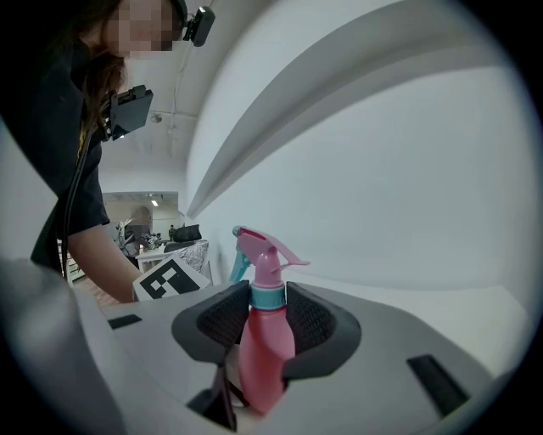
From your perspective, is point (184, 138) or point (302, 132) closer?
point (302, 132)

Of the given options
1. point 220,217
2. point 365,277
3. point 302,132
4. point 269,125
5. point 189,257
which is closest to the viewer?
point 365,277

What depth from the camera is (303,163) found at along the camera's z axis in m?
0.45

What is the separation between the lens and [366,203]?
0.30m

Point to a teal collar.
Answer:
(267, 295)

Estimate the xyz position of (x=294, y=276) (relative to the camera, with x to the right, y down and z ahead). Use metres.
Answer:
(0.110, 0.252, 0.512)

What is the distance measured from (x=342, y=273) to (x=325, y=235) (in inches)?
5.29

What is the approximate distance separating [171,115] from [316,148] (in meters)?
2.63

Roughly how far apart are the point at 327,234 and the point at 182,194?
3550 millimetres

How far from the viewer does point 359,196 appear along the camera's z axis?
1.023 feet

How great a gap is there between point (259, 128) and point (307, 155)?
1.044ft

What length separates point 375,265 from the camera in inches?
11.14

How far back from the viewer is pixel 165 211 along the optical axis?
170.41 inches

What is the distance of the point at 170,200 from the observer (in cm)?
448.9

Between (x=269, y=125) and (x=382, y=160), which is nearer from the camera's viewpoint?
(x=382, y=160)

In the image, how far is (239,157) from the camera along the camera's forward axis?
0.80 meters

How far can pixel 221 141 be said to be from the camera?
65.1cm

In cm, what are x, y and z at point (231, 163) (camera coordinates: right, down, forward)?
(-27.9, -39.7, 88.4)
